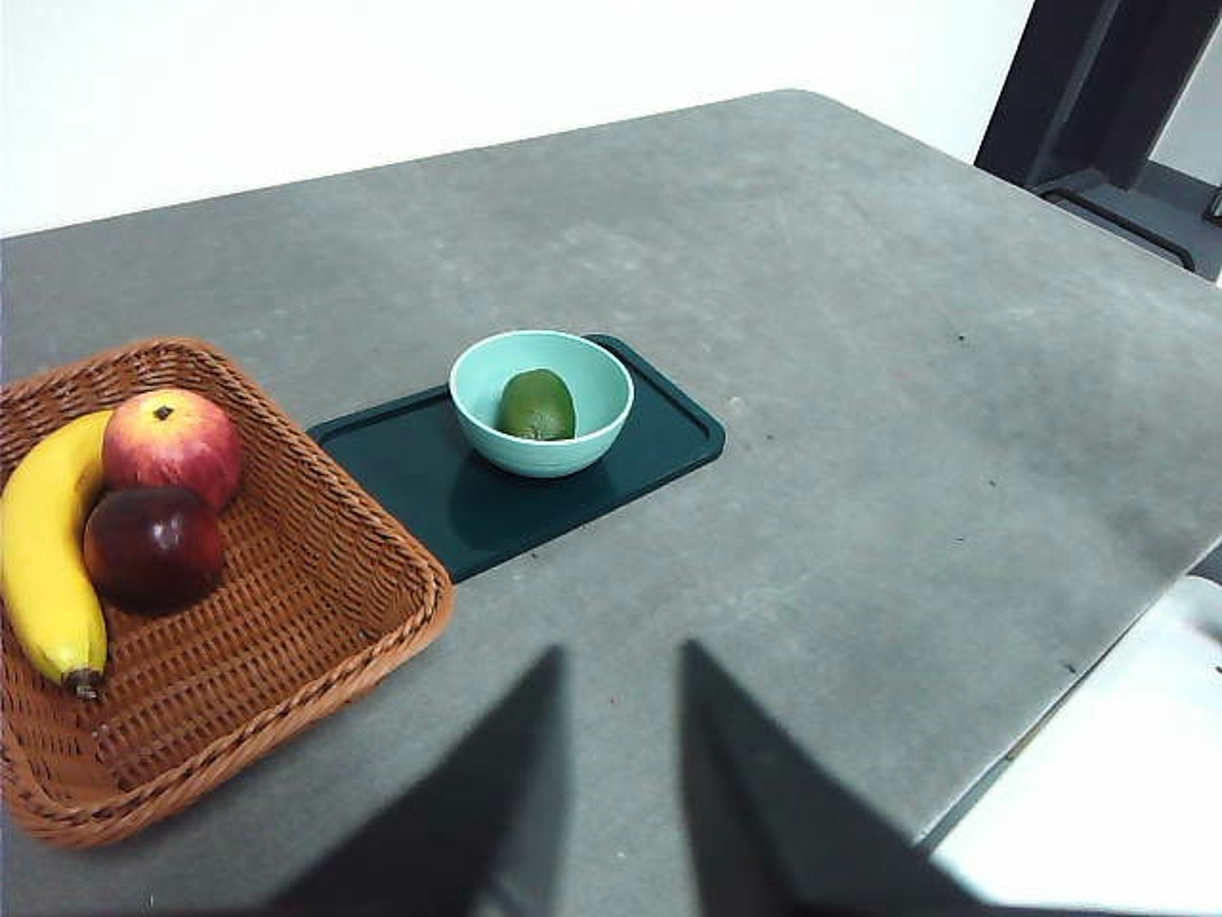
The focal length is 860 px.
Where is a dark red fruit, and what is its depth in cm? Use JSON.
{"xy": [155, 547], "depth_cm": 42.5}
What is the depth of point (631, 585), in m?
0.525
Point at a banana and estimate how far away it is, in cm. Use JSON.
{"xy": [42, 562], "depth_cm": 42.1}
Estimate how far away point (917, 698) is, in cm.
49.2
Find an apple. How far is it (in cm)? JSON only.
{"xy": [174, 446], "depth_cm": 45.9}
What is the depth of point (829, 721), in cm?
47.4
